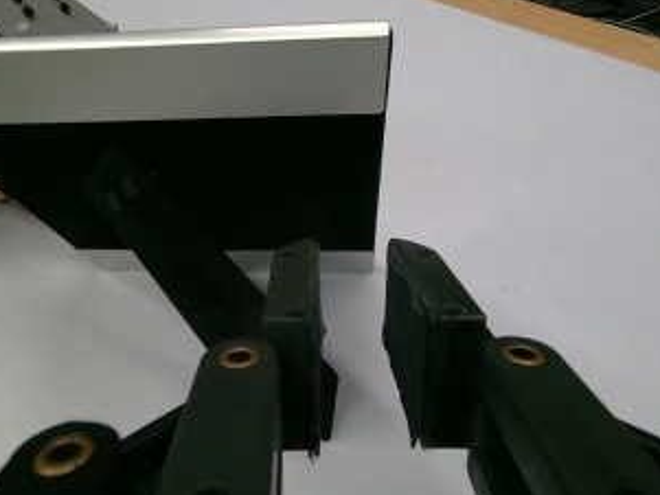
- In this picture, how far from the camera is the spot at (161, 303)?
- 25.3 centimeters
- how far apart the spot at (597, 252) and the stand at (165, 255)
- 23.1 centimeters
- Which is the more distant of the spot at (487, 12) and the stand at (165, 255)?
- the spot at (487, 12)
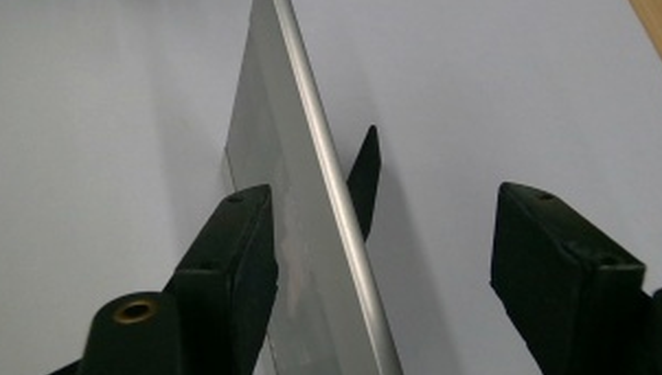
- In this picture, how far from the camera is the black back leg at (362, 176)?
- 28.3 centimeters
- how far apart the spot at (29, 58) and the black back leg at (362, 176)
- 22.7 centimeters
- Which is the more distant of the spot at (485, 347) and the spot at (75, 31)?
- the spot at (75, 31)
